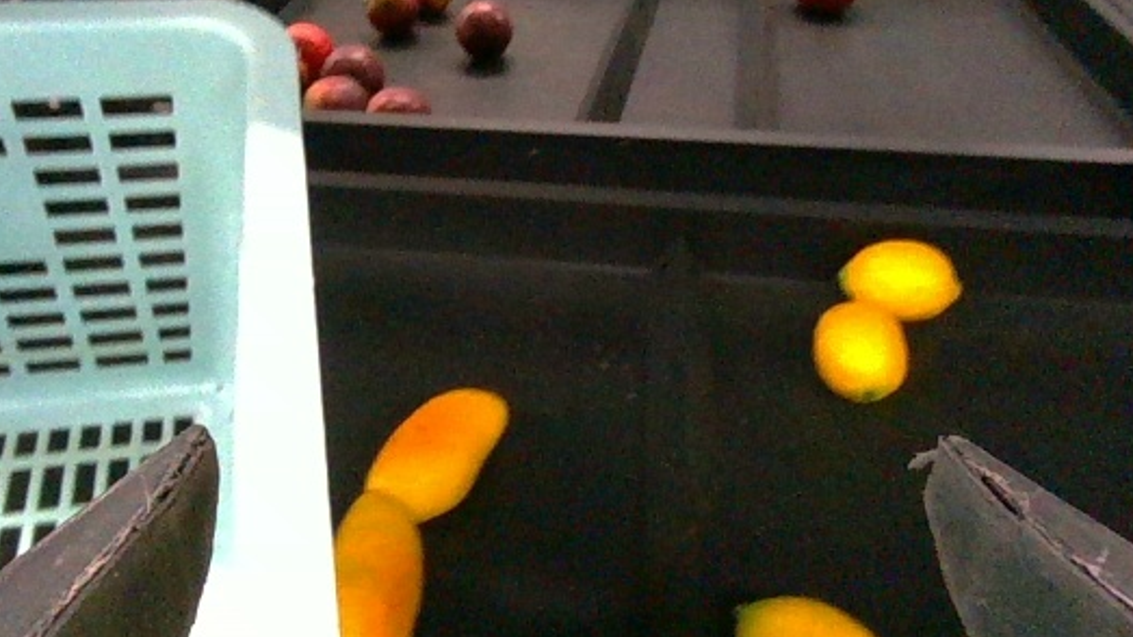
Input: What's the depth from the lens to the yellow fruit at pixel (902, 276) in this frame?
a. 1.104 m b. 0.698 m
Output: b
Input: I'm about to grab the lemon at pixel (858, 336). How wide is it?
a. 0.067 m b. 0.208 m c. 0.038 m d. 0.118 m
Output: a
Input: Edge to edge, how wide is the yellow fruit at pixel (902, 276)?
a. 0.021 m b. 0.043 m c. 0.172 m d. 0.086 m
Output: d
